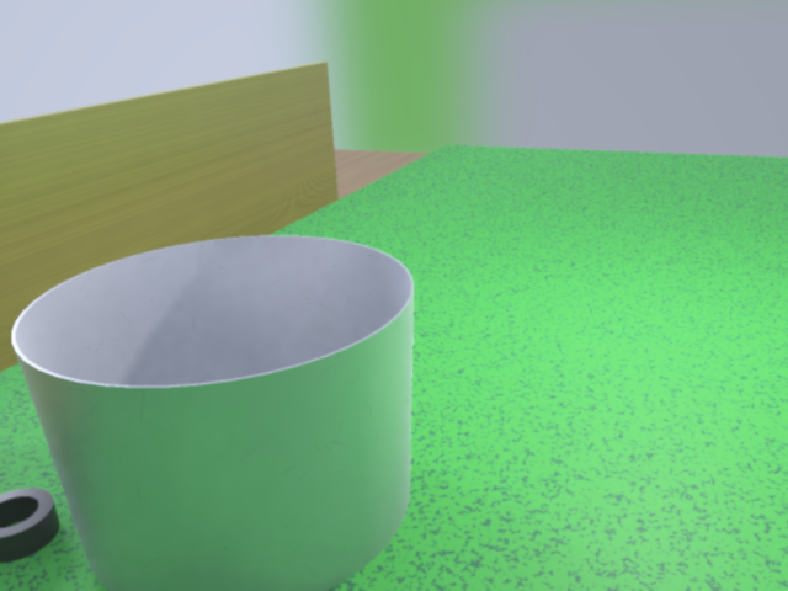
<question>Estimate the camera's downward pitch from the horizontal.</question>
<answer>22°.</answer>
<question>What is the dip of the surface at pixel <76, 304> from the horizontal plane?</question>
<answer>87°.</answer>
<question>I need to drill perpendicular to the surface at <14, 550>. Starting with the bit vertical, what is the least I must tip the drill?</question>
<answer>90°.</answer>
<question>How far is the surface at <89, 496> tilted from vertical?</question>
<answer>3°.</answer>
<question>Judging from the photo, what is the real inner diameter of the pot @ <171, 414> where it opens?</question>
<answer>0.228m.</answer>
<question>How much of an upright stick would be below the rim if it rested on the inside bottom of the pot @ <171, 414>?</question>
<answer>0.142m.</answer>
